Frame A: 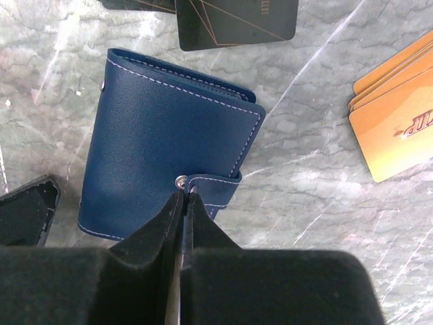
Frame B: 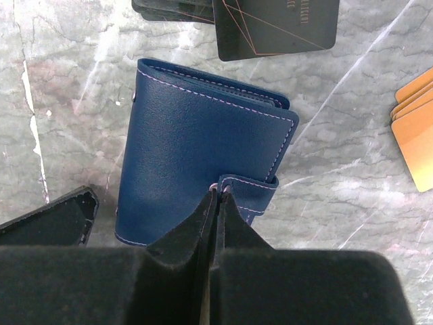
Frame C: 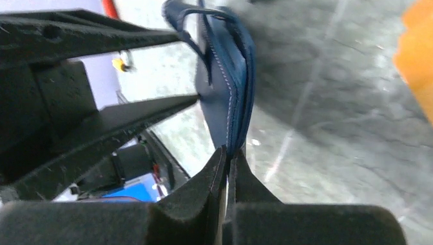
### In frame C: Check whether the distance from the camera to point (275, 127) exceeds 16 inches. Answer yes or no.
no

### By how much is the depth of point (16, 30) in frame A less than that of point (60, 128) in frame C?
2.3 inches

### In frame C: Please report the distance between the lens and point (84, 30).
6.0 inches

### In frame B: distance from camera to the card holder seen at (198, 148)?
5.5 inches

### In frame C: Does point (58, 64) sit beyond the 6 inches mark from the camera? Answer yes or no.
yes

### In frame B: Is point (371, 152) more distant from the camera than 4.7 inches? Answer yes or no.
yes

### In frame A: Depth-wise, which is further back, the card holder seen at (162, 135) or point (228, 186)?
point (228, 186)

